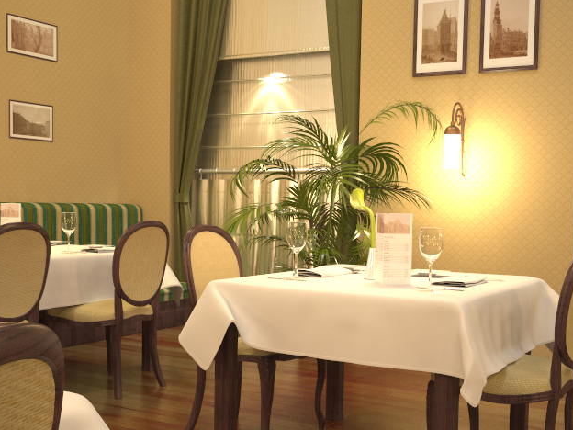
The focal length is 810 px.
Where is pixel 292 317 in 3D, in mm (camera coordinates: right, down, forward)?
(22, 371, 2936)

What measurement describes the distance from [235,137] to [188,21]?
3.54 ft

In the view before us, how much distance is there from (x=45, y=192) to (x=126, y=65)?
1.50 meters

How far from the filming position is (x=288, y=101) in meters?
6.91

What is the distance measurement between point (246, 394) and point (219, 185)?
306 cm

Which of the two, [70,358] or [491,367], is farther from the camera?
[70,358]

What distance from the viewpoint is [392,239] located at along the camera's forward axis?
3134mm

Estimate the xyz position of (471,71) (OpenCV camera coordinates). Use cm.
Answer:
(132, -103, 584)

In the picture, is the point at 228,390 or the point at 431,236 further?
the point at 228,390

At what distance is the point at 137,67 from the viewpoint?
7484 millimetres

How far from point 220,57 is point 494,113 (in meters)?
2.55

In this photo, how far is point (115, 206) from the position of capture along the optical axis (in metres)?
7.17

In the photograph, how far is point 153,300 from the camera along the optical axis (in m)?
4.62

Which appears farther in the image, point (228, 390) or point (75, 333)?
point (75, 333)

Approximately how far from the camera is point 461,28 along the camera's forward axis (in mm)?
5870

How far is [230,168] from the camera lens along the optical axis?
724 cm

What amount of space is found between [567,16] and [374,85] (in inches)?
58.2

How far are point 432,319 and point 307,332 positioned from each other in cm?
48

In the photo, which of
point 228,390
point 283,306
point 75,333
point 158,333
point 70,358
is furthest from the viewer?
point 158,333

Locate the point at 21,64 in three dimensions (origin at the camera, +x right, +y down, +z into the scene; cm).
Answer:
(-207, -117, 649)

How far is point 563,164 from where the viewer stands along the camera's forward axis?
5.50 meters

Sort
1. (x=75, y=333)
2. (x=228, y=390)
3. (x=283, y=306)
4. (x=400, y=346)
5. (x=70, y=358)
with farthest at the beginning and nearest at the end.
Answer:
(x=75, y=333) → (x=70, y=358) → (x=228, y=390) → (x=283, y=306) → (x=400, y=346)

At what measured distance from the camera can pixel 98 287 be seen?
4.60m
